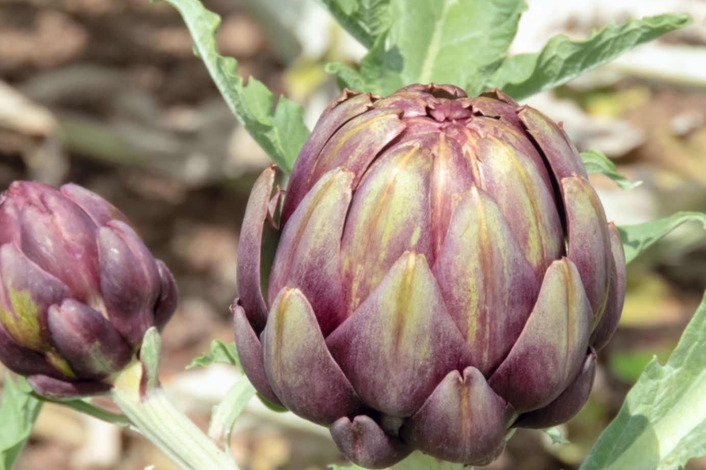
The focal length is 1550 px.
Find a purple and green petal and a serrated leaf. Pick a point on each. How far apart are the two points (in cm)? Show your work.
Purple and green petal: at (484, 279), depth ≈ 37.2 cm
Serrated leaf: at (572, 56), depth ≈ 49.2 cm
Offset in the image plane ≈ 8.1 cm
Depth offset = 49.2 − 37.2 = 12.0 cm
Total distance = √(offset in the image plane² + depth offset²) = √(8.1² + 12.0²) = 14.5 cm
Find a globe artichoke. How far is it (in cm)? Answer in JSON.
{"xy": [428, 276], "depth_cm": 36.9}
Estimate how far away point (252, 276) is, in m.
0.40
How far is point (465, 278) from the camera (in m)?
0.37
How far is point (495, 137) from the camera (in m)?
0.39
